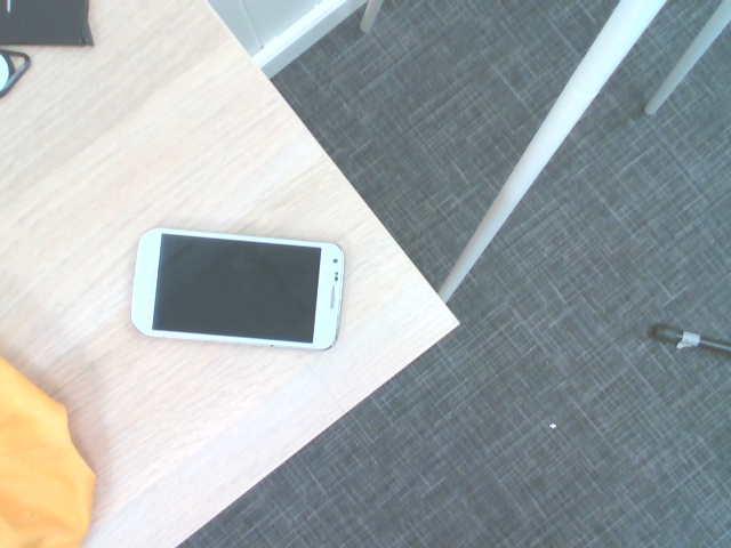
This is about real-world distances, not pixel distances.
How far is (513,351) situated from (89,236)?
0.87m

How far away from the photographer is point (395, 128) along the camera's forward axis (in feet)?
4.00

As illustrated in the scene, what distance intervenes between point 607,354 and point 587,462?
185 mm

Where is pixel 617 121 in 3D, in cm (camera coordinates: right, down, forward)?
(43.2, -25.5, 120.8)

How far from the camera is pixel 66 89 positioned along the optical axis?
44.0cm

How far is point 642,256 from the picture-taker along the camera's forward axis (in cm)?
119.3

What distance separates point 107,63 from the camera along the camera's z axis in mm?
441

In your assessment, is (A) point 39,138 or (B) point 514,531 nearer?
(A) point 39,138

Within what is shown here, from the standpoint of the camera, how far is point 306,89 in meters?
1.23

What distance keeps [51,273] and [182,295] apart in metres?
0.08

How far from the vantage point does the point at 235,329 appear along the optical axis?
1.400 feet

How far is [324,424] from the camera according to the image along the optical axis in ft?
1.42

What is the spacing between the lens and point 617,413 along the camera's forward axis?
1175 mm

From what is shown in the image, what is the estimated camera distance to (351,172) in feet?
4.00

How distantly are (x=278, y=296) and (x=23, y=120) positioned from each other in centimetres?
19.5

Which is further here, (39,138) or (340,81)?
(340,81)

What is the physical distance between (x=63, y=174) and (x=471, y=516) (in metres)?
0.94

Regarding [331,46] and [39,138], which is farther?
[331,46]

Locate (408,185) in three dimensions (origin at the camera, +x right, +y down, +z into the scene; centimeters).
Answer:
(7.2, -14.6, 121.5)

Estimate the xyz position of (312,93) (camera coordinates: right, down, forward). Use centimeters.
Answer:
(-9.7, -31.2, 123.2)

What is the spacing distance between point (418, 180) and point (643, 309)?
1.451 feet
